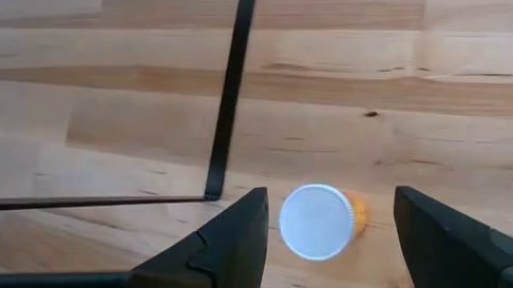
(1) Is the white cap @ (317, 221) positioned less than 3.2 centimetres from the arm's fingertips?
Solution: yes
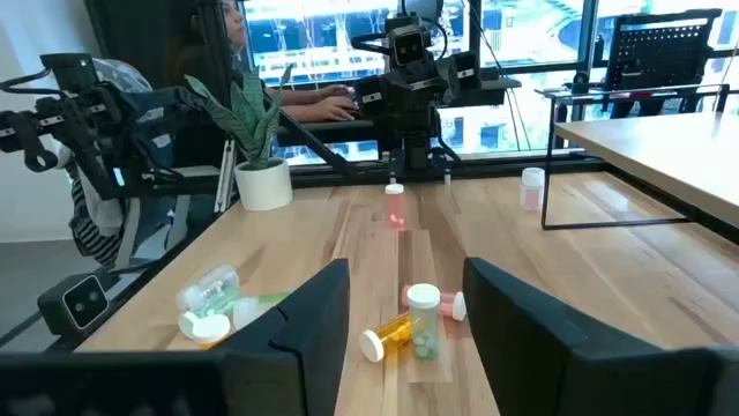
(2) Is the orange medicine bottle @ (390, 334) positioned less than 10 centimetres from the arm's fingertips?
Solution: no
